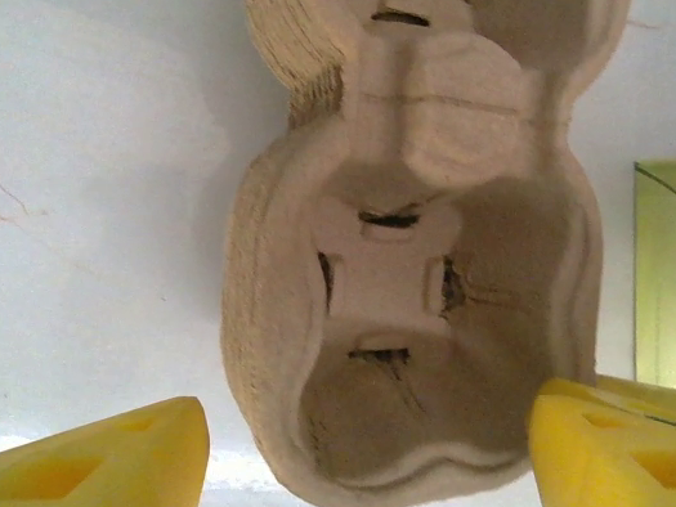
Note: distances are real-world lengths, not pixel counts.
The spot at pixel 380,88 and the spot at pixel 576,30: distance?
About 73 mm.
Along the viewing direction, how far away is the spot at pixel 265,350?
About 124 mm.
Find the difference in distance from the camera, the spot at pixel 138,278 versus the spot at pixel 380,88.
About 58 mm.
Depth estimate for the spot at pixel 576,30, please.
About 150 mm.
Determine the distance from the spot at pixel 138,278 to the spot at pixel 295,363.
About 86 mm.
